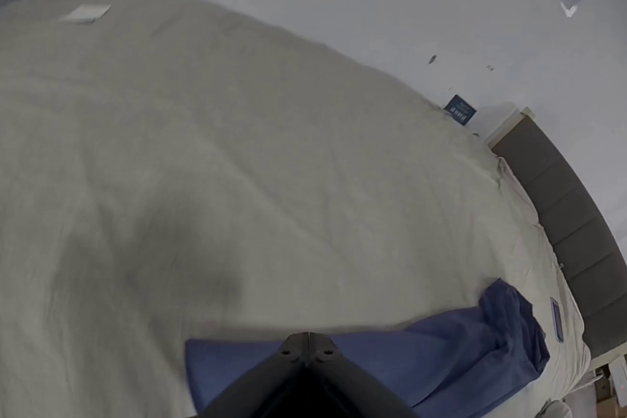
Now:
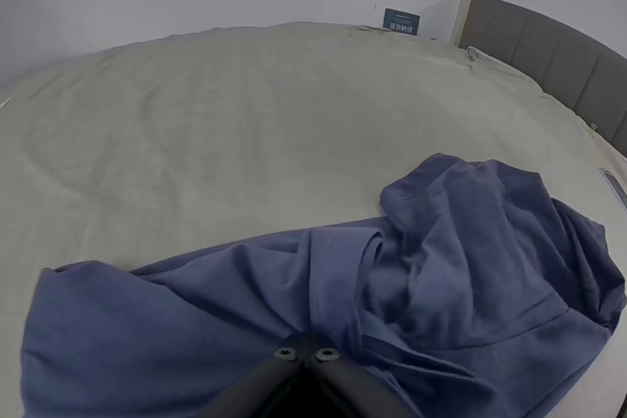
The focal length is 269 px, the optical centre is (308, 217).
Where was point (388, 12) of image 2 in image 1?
[455, 98]
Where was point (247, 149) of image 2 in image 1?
[407, 247]
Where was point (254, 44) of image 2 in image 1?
[371, 102]
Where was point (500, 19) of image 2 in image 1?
[536, 149]
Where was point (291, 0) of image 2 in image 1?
[392, 52]
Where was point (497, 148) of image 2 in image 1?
[500, 274]
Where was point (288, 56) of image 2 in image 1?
[401, 139]
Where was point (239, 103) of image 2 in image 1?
[393, 195]
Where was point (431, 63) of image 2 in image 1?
[477, 175]
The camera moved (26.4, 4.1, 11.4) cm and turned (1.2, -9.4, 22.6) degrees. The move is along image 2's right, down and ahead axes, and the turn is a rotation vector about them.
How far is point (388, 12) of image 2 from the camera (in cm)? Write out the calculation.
Same point in image 1: (455, 98)
Lens distortion: too large to triangulate
Estimated depth ≈ 86.3 cm
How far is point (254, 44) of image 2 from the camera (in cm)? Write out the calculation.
Same point in image 1: (371, 102)
Lens distortion: too large to triangulate
Estimated depth ≈ 51.8 cm
